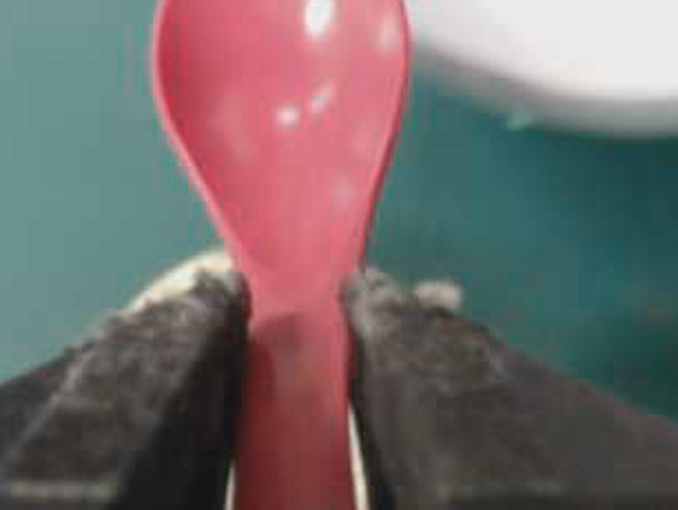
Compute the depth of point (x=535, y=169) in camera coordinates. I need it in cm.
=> 30.4 centimeters
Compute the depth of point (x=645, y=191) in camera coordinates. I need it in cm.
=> 29.8 centimeters
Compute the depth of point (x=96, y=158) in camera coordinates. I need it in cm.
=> 32.4 centimeters
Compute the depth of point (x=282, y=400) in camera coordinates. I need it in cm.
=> 15.5 centimeters
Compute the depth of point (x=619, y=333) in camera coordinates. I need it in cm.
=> 28.4 centimeters
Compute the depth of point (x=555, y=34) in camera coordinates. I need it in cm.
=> 30.1 centimeters
